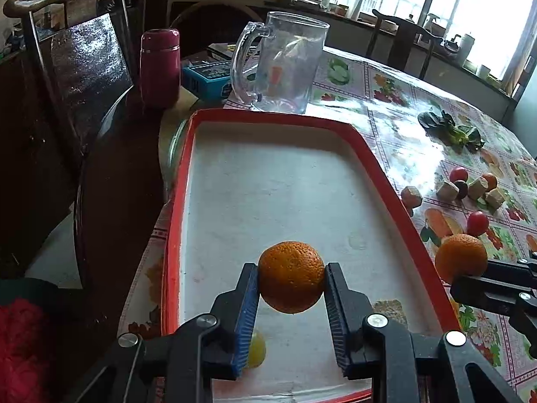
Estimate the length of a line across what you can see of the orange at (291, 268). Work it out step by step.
True size ≈ 3.4 cm
Edge pixels: (291, 241), (291, 313)
Size in the image = 313 - 241 = 72 px
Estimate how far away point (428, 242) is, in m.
0.261
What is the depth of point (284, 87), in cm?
32.4
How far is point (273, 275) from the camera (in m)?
0.113
